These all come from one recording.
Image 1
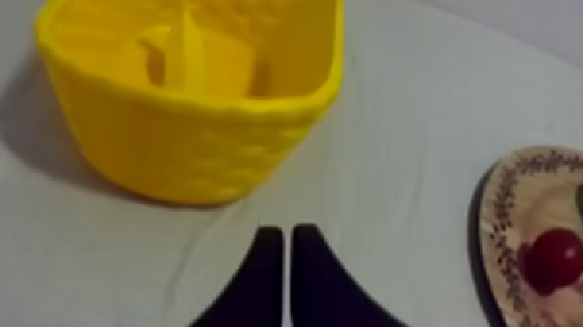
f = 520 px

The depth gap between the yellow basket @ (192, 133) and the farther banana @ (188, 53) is 17.3 cm.
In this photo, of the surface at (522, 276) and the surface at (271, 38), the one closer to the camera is the surface at (522, 276).
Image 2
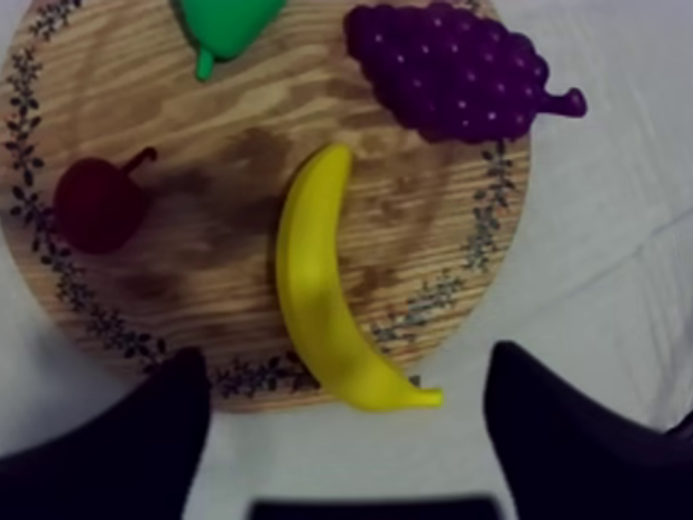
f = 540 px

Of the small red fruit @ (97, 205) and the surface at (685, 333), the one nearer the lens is the small red fruit @ (97, 205).
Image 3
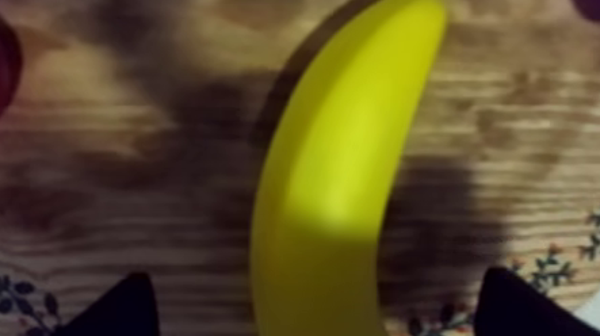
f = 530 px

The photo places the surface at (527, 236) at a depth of 16.1 cm.
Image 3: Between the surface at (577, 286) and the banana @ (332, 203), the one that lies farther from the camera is the surface at (577, 286).
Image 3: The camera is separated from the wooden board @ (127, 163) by 15.5 cm.
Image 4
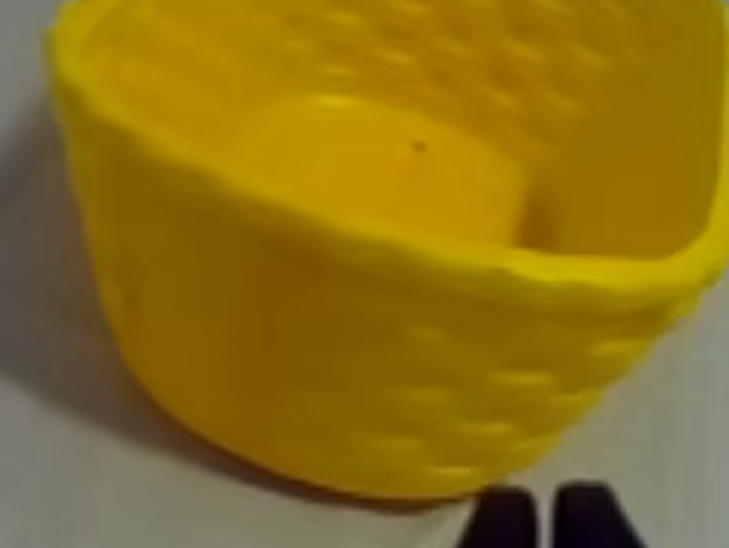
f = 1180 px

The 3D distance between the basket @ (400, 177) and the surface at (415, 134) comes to 2.8 cm.
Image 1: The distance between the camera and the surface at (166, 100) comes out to 26.8 cm.
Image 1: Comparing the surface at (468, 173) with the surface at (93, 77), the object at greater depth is the surface at (468, 173).
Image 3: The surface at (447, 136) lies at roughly 15.5 cm from the camera.
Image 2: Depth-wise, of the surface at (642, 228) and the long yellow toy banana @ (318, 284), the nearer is the long yellow toy banana @ (318, 284).
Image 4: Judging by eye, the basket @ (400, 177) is 47.7 cm from the camera.
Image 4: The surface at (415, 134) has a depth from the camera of 49.5 cm.
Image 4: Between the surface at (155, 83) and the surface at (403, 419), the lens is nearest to the surface at (403, 419).
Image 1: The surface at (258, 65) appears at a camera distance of 48.3 cm.
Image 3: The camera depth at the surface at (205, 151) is 15.5 cm.
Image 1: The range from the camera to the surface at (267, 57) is 48.2 cm.
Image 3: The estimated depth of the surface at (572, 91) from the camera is 14.9 cm.
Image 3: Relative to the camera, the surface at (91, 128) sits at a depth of 15.1 cm.
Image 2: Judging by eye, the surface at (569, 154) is 34.1 cm from the camera.
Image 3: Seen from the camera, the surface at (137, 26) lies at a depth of 14.2 cm.
